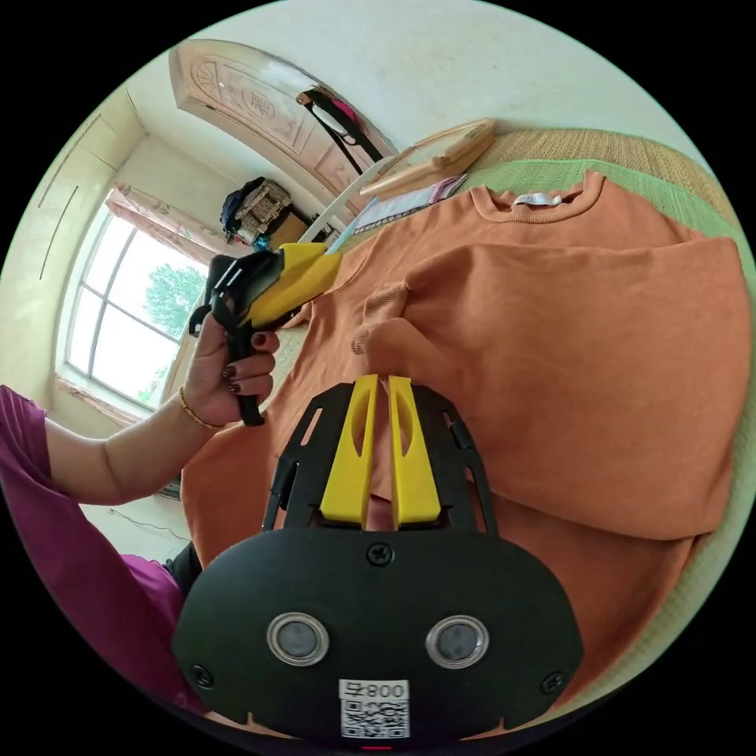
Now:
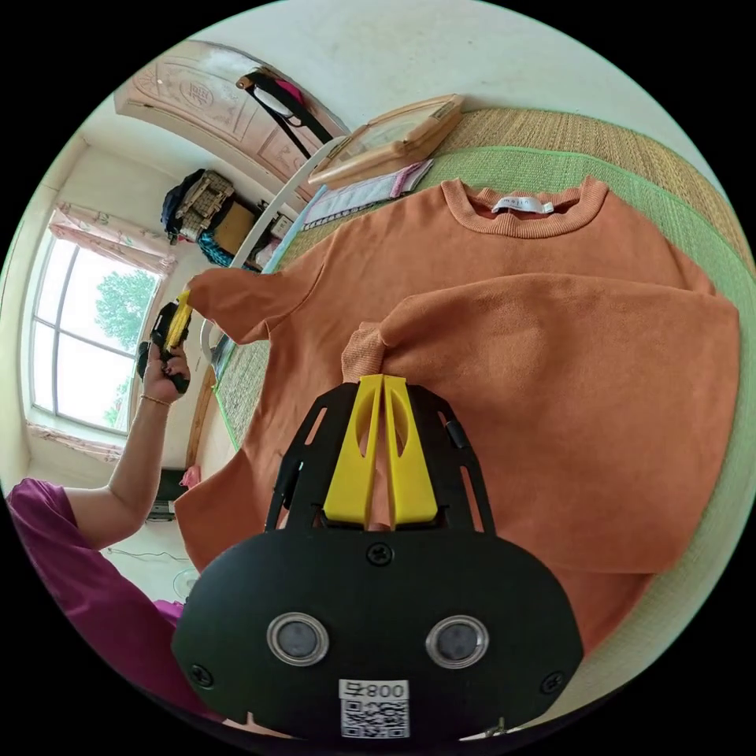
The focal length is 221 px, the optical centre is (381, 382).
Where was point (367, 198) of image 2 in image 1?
[409, 205]
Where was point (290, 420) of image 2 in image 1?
[317, 381]
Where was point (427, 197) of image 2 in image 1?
[458, 200]
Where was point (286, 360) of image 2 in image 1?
[323, 329]
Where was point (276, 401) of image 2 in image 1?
[308, 365]
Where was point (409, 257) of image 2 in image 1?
[439, 245]
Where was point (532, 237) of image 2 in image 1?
[542, 222]
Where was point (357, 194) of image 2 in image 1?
[401, 203]
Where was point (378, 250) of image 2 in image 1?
[415, 242]
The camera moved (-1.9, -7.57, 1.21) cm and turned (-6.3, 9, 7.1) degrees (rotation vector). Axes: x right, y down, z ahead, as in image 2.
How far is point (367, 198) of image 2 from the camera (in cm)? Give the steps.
In image 1: (409, 205)
Lens distortion: too large to triangulate
Depth ≈ 32.0 cm
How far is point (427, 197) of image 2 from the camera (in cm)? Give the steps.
In image 1: (458, 200)
Lens distortion: too large to triangulate
Depth ≈ 23.4 cm
